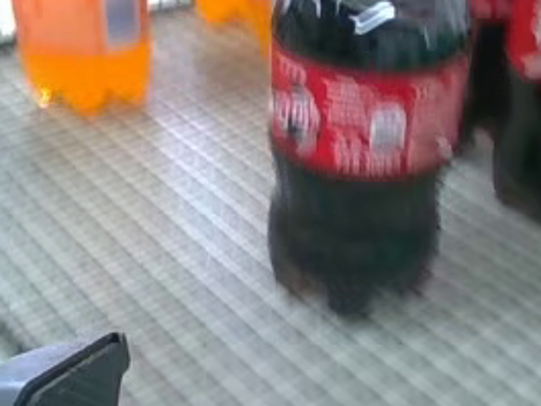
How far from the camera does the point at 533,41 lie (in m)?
0.298

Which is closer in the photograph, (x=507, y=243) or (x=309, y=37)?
(x=309, y=37)

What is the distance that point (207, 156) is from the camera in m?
0.385

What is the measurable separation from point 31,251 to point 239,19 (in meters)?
0.230

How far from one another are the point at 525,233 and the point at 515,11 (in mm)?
92

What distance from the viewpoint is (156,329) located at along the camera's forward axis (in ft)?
0.936

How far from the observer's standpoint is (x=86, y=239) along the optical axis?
0.328 m

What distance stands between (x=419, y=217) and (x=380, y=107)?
5.2 cm

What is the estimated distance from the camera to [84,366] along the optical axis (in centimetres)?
8.7

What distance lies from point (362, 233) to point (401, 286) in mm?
33

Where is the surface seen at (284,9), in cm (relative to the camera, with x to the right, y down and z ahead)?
(0.5, -5.9, 25.6)

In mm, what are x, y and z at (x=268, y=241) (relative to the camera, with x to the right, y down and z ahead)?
(0, 16, 329)

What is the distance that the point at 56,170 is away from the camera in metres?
0.370

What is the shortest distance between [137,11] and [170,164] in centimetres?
7.5

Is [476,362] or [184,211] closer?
[476,362]

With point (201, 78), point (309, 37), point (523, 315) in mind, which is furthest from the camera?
point (201, 78)

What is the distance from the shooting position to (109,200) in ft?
1.152

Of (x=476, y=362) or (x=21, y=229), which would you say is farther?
(x=21, y=229)

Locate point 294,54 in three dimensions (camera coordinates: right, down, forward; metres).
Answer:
(0.008, -0.045, 0.254)

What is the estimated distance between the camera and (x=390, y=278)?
0.293 metres

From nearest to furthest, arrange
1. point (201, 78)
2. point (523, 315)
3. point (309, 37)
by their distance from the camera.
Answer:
1. point (309, 37)
2. point (523, 315)
3. point (201, 78)

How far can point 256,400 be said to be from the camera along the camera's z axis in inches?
10.19

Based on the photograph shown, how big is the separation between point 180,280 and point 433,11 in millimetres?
134
